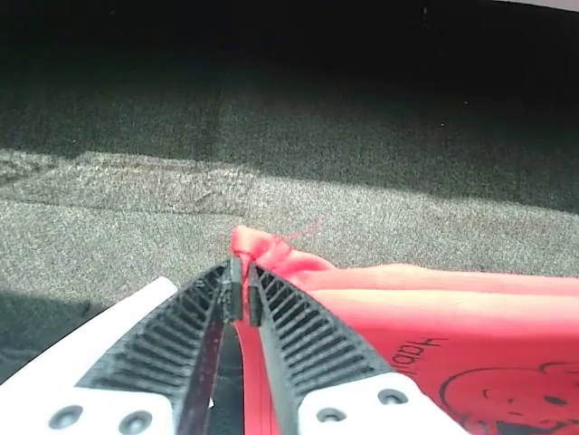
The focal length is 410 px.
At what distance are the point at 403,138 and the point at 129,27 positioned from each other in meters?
0.211

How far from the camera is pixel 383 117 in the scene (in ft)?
0.929

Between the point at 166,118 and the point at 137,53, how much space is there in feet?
0.174

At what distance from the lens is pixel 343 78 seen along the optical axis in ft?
0.945

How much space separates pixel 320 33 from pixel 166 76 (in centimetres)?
11.3

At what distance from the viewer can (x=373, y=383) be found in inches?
3.19

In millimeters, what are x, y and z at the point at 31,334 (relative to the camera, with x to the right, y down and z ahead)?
(-159, 79, 265)

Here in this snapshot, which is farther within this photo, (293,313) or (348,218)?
(348,218)

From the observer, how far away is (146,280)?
0.886ft

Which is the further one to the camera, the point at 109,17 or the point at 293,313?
the point at 109,17

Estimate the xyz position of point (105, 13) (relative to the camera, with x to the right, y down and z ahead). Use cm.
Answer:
(-12.7, -14.4, 30.0)

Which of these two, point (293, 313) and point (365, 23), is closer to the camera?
point (293, 313)

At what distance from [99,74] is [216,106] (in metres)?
0.087

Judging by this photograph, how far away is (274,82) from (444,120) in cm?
12.0

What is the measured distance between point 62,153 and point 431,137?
0.829ft

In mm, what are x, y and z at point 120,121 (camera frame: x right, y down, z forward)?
(-111, -62, 287)

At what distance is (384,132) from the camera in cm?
28.2

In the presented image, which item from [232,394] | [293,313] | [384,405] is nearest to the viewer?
[384,405]

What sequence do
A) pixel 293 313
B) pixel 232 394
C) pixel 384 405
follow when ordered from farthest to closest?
pixel 232 394 → pixel 293 313 → pixel 384 405

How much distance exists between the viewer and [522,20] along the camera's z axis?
290mm

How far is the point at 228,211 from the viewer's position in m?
0.277

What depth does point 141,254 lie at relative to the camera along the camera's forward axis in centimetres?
27.3

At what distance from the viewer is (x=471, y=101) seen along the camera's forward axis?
283 millimetres
